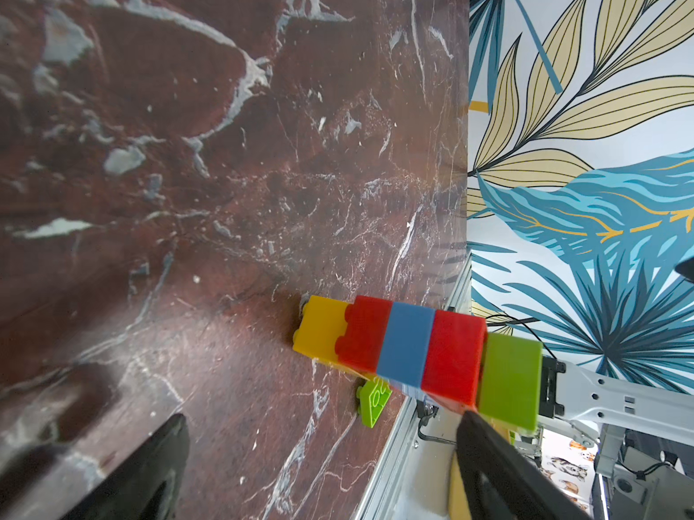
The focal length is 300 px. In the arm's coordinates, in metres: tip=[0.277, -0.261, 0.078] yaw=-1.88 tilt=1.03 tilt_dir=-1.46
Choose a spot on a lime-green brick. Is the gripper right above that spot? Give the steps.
Lime-green brick: pixel (509, 388)
Going straight down, the gripper lands at: (202, 371)
Error right in the picture: about 0.059 m
Error up in the picture: about -0.001 m
Picture right, in the arm's axes = (cos(yaw), sin(yaw)) = (cos(-1.88), sin(-1.88)) = (-0.304, -0.953)
Picture up, in the arm's axes = (-sin(yaw), cos(yaw)) = (0.953, -0.304)
Move = error right * picture right + error up * picture up = 0.059 * (-0.304, -0.953) + (-0.001) * (0.953, -0.304) = (-0.019, -0.056) m
Goal = tip + move = (0.277, -0.261) + (-0.019, -0.056) = (0.258, -0.317) m
Length of the move = sqrt((-0.019)^2 + (-0.056)^2) = 0.059 m
Lined up (within 0.02 m)? 0.059 >= 0.02, so no
